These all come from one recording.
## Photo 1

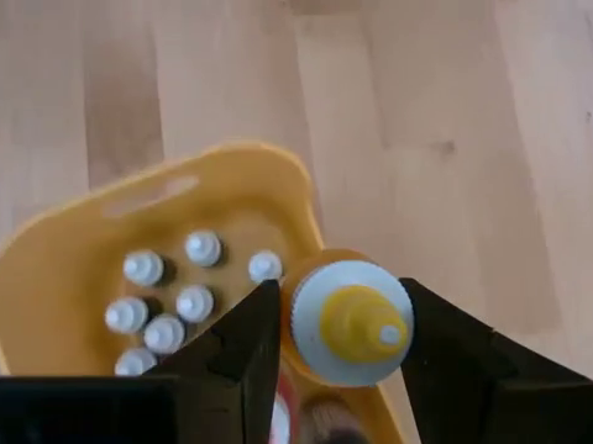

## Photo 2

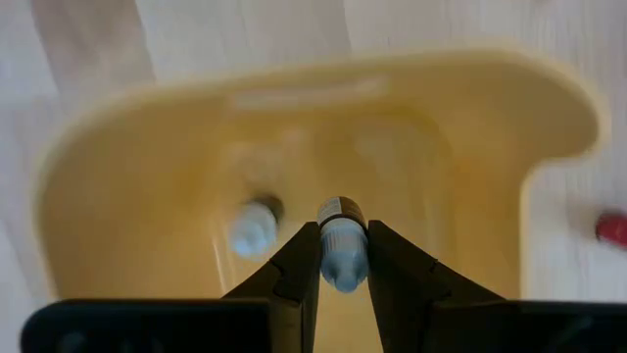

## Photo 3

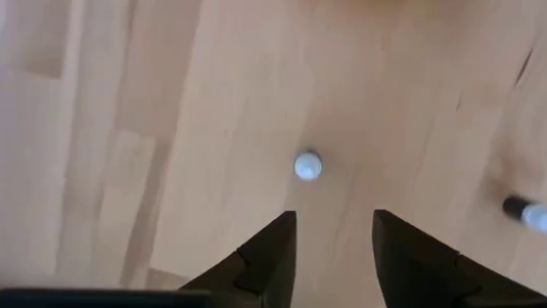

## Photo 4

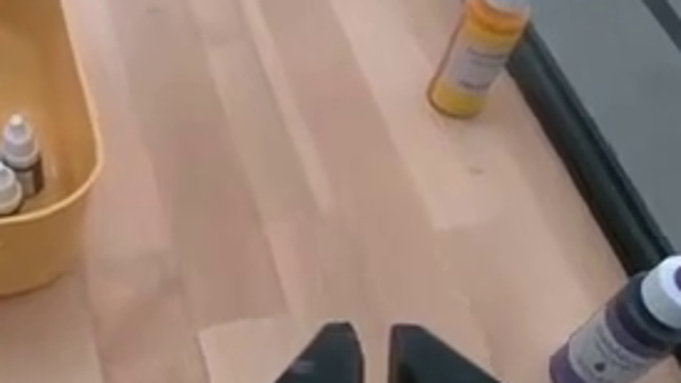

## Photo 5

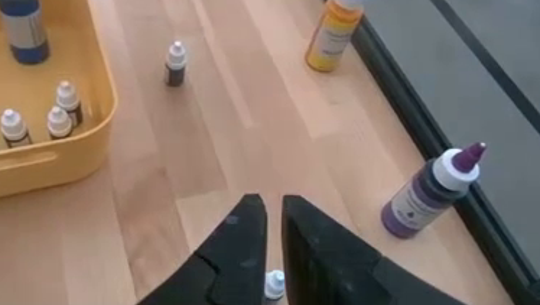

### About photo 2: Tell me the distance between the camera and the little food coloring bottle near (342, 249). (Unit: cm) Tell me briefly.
It's roughly 8.9 centimeters from the lens.

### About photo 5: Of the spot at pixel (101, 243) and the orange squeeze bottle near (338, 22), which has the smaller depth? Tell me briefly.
Should be the spot at pixel (101, 243).

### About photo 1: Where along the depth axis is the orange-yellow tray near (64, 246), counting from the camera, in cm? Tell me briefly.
The orange-yellow tray near (64, 246) sits about 18.4 centimeters away.

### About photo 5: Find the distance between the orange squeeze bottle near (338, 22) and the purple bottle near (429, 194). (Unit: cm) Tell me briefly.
About 18.5 centimeters, straight-line.

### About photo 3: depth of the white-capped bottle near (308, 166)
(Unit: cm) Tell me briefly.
That's 24.1 centimeters.

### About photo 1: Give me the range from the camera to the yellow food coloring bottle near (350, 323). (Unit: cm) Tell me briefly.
8.0 centimeters from the camera.

